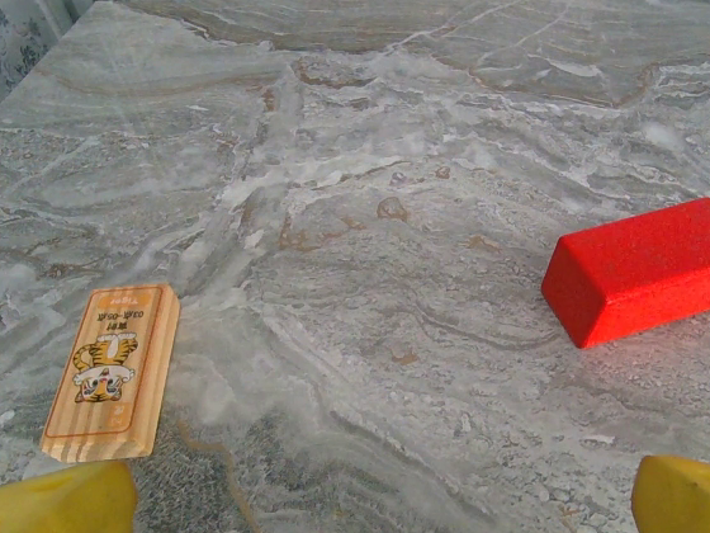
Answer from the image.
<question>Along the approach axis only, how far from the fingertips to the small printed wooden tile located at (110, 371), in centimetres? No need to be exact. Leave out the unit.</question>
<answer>7</answer>
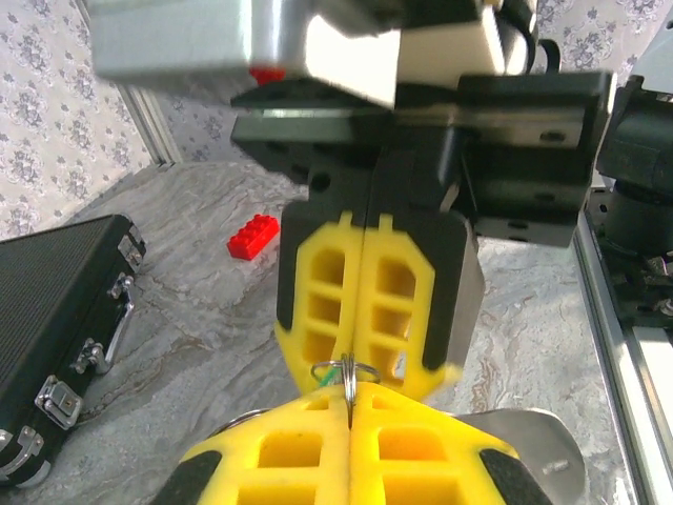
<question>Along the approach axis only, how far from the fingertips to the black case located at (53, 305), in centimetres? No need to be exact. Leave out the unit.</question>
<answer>24</answer>
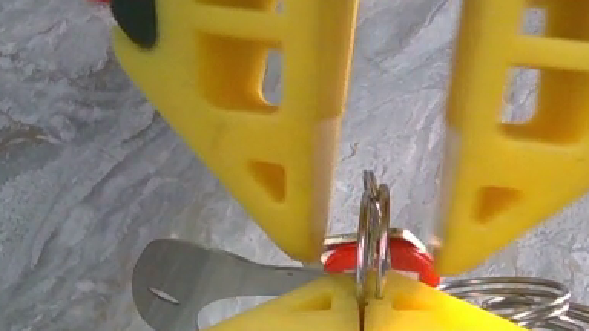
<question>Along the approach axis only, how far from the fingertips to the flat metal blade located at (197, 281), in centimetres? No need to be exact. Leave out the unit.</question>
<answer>14</answer>
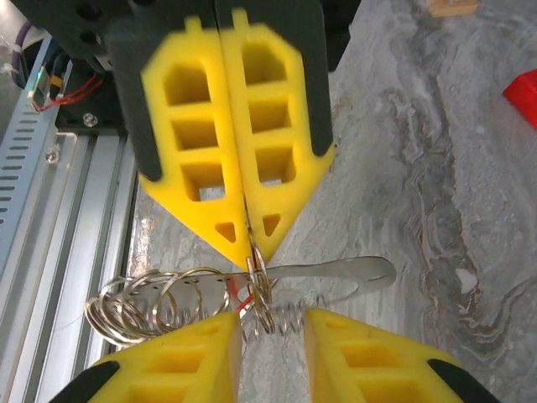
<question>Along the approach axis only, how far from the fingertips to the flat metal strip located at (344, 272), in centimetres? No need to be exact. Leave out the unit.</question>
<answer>16</answer>
